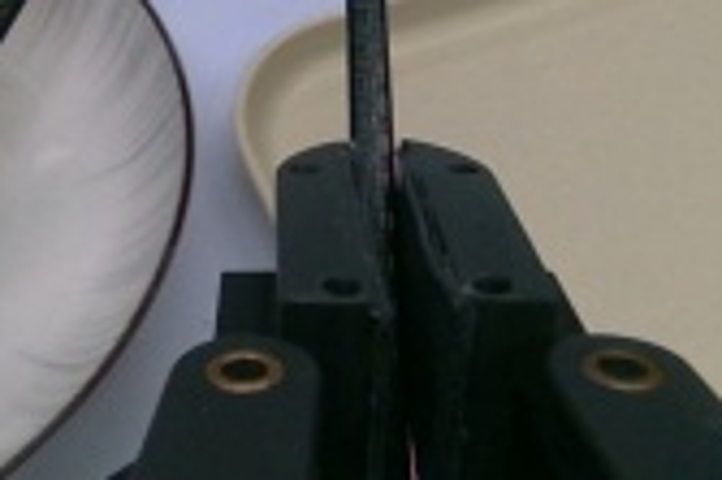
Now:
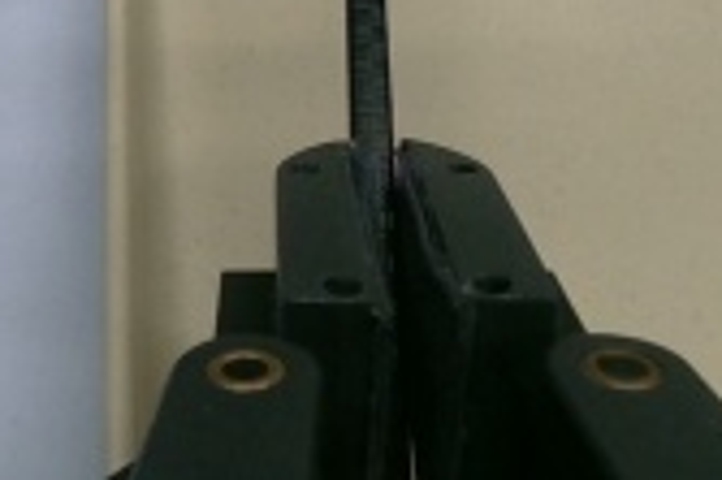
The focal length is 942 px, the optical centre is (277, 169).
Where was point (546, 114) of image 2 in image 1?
[685, 347]
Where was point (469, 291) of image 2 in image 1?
on the gripper
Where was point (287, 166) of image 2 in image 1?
on the gripper
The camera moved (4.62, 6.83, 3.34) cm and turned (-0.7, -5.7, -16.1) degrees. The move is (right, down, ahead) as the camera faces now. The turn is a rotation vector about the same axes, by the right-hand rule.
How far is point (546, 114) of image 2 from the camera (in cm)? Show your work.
Match in image 1: (685, 347)
Lens distortion: small
Without the rotation = (685, 347) rotated by (0.7, 5.7, 16.1) degrees = (731, 467)
Shift in y = 467 - 114 = 353 px
Pixels from centre = 467 - 169 = 298 px
Depth = (focal length * move down - pixels from centre * move ahead) / shift = (942 * 6.83 - 298 * 3.34) / 353 = (6433.86 - 995.32) / 353 = 5438.54 / 353 = 15.4 cm
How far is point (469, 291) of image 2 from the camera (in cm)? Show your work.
Match in image 1: it moves with the camera, so can't triangulate
Depth: about 7.3 cm
